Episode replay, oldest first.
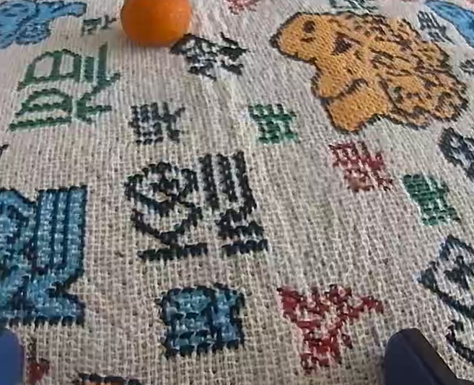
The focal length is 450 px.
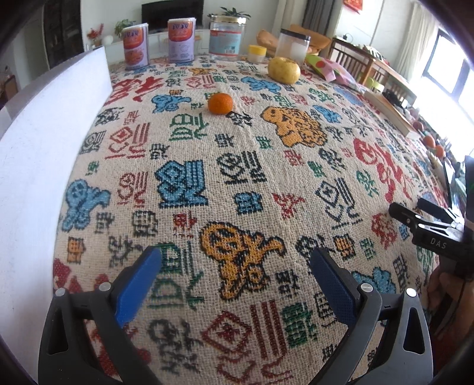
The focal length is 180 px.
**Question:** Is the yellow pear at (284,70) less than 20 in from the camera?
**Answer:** yes

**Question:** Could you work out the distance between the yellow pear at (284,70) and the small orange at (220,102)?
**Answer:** 7.4 in

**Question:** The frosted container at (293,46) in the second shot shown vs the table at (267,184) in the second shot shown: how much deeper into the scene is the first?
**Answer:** 7.1 in

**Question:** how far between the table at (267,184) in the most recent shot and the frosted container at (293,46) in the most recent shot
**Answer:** 17.1 in

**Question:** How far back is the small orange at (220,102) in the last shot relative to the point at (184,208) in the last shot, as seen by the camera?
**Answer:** 2.3 in

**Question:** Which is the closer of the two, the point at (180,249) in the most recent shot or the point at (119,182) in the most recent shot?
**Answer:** the point at (180,249) in the most recent shot

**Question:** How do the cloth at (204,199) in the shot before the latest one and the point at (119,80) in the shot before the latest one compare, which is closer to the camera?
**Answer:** the cloth at (204,199) in the shot before the latest one

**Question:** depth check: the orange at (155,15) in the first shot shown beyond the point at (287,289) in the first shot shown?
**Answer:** yes

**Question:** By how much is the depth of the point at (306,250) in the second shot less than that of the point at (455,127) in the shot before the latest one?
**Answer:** 1.6 in

